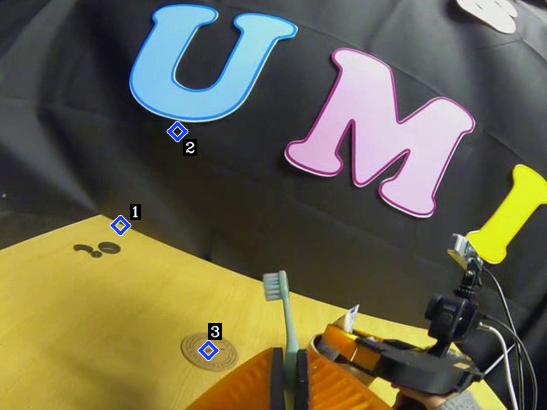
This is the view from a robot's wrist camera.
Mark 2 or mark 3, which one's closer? mark 3
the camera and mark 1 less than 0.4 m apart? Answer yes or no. no
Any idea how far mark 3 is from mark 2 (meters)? 0.482 m
